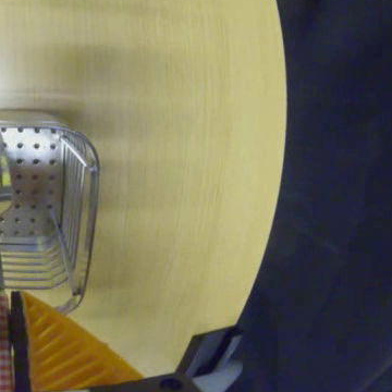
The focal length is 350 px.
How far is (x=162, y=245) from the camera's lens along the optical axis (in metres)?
0.304

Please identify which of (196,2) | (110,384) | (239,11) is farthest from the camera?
(239,11)

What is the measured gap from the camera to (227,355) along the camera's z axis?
15.45 inches

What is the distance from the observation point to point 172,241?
30.7 cm

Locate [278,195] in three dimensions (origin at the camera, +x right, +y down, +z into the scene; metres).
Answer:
(0.088, 0.002, 0.356)

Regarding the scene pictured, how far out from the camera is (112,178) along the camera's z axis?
0.258 m

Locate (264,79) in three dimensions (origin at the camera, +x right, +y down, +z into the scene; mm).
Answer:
(73, -111, 303)

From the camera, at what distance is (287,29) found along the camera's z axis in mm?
303

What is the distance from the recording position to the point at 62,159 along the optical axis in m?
0.230

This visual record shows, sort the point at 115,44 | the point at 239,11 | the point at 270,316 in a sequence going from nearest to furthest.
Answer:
the point at 115,44 → the point at 239,11 → the point at 270,316

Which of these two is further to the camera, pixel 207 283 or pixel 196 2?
pixel 207 283

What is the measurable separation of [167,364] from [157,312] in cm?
11.1

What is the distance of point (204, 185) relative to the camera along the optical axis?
0.303 metres

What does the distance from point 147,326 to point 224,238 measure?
0.122m

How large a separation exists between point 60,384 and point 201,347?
1.059ft

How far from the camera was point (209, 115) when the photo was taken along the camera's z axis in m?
0.284

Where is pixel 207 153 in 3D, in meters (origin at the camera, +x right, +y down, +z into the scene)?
(0.010, -0.039, 0.294)

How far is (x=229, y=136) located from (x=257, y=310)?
254 mm

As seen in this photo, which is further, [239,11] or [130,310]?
[130,310]

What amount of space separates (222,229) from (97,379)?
0.251 meters

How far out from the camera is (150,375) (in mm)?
376

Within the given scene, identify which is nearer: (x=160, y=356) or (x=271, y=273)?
(x=160, y=356)

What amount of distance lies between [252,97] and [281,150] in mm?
69
